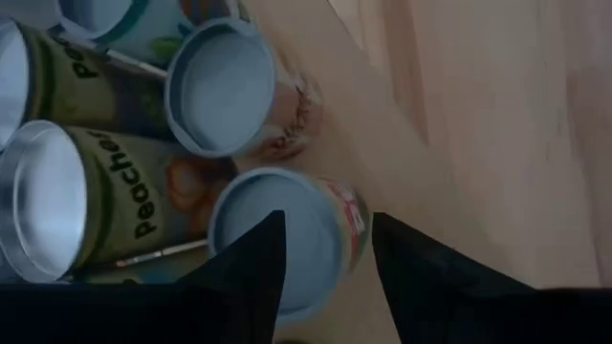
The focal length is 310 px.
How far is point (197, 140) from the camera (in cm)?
15.3
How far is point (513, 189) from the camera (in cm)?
26.4
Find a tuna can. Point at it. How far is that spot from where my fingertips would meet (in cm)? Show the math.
Where the fingertips would meet: at (336, 228), depth ≈ 11.0 cm
Tuna can: at (328, 216), depth ≈ 12.2 cm
Ahead = object depth - fingertip depth = 12.2 - 11.0 = 1.2 cm
Right of the fingertips ≈ -0.2 cm
Down from the fingertips ≈ -0.3 cm
Straight-line distance = √(ahead² + right² + down²) = √(1.2² + (-0.2)² + (-0.3)²) = 1.3 cm
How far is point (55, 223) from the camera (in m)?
0.123
